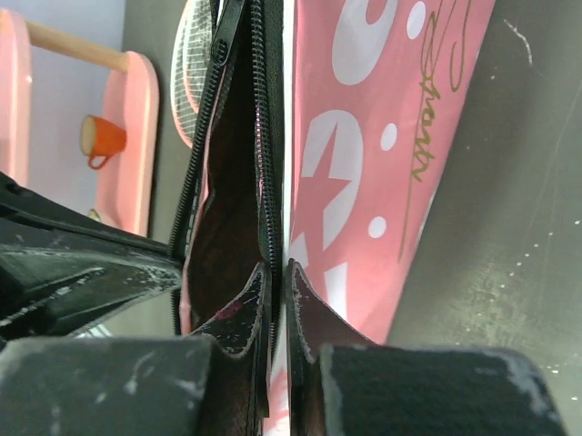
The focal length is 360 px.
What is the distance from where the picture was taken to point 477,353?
0.112 ft

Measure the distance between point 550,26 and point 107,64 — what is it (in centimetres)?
58.1

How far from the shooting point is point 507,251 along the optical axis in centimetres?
25.6

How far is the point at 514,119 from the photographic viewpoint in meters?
0.252

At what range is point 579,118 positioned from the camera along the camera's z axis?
0.228 m

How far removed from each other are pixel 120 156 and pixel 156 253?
51.3cm

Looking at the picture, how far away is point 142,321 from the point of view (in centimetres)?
62.3

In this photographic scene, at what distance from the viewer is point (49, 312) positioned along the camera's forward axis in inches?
6.46

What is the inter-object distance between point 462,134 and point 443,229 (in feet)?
0.247

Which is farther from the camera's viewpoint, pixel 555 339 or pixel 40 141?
pixel 40 141

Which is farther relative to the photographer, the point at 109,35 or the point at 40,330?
the point at 109,35

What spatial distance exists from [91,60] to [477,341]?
0.629 m

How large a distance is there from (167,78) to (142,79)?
39 millimetres

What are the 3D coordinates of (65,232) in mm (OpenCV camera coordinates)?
(-96, 5, 151)

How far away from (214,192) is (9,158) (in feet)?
1.448

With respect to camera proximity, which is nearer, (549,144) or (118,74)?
(549,144)

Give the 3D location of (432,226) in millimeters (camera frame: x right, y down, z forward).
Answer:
(116, 5, 291)

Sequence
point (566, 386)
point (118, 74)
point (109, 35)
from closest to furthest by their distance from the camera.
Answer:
point (566, 386) < point (118, 74) < point (109, 35)

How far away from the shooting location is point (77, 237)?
0.497 feet

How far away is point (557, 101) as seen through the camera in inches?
9.27

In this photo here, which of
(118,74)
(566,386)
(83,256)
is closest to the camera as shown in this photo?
(83,256)

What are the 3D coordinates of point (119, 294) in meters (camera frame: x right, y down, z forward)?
(-0.080, 0.035, 0.166)

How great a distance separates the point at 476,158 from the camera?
269mm
